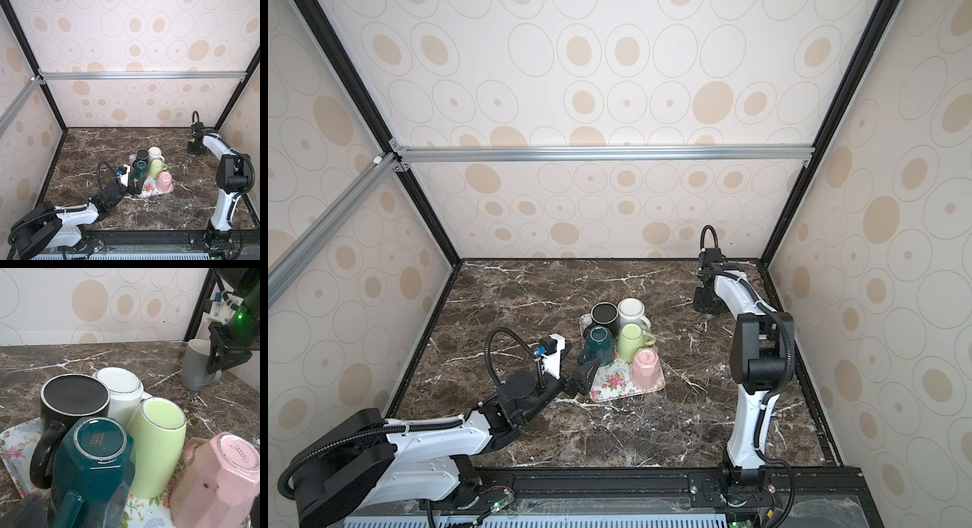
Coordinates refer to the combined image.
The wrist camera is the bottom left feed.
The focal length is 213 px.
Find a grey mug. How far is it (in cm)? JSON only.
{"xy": [195, 363], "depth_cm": 48.9}
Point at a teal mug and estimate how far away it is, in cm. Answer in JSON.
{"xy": [91, 475], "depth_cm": 16.9}
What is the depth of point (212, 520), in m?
0.223
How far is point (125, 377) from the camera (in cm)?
34.0
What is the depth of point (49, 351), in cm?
50.7
